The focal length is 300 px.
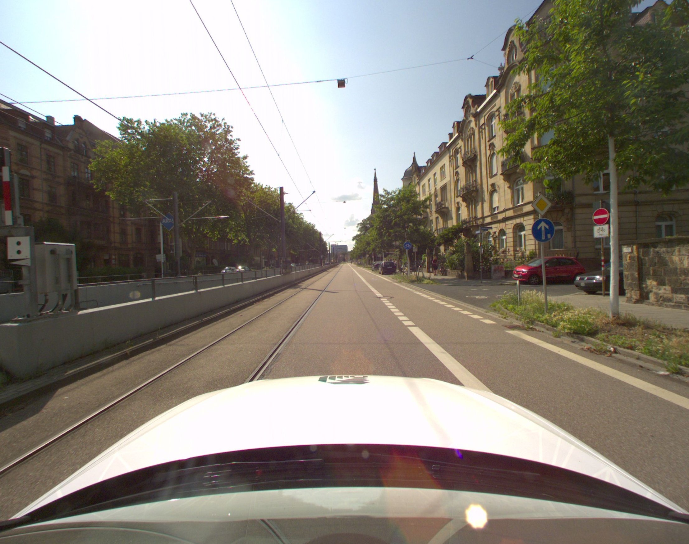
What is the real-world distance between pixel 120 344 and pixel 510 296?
9.85 meters

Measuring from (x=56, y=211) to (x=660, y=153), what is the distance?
4679 centimetres

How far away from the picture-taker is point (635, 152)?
4.90 meters

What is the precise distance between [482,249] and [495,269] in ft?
5.44

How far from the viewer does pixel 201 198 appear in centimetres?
3210

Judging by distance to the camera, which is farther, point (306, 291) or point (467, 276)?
point (467, 276)

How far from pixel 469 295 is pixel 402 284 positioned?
7.67m

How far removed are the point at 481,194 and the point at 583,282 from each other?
2075cm

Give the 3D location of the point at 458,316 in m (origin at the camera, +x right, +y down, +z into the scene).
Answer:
(3.06, 1.20, 8.26)

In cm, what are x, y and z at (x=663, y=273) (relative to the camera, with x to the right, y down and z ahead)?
(847, 2, 818)

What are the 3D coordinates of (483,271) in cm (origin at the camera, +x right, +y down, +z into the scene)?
(967, -8, 2132)

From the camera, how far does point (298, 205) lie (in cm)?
2160

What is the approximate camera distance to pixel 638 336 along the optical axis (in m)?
5.11

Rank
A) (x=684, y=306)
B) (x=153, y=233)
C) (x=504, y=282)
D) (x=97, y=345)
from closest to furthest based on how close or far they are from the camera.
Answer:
(x=97, y=345) → (x=684, y=306) → (x=504, y=282) → (x=153, y=233)

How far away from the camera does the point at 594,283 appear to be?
1175cm

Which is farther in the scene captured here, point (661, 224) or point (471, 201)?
point (471, 201)

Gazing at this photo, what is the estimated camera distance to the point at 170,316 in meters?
7.31

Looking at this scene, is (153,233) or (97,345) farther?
(153,233)

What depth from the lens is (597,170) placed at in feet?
19.5

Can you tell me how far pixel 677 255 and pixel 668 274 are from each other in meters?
0.54

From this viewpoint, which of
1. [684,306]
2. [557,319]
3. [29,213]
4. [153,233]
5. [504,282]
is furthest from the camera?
[153,233]

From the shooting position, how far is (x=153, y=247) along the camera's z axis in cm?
4834

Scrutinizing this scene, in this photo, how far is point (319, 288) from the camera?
18241mm
